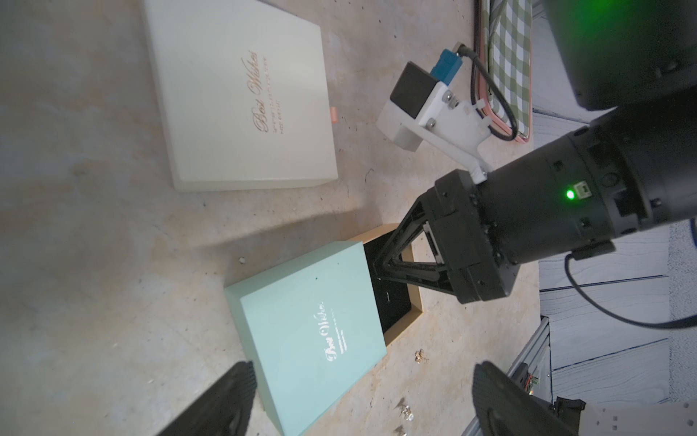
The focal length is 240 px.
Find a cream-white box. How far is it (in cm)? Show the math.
Pixel: (238, 58)
Edge pixels: (158, 101), (326, 81)
Apparent size = sqrt((326 - 158)^2 + (101 - 81)^2) = 169 px
Physical size: about 9.5 cm
Depth = focal length * physical size / apparent size = 240 * 9.5 / 169 = 13.5 cm
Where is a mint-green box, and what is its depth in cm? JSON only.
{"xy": [303, 309], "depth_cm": 15.1}
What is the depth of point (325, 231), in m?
0.205
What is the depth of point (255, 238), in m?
0.168
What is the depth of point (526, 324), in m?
0.553
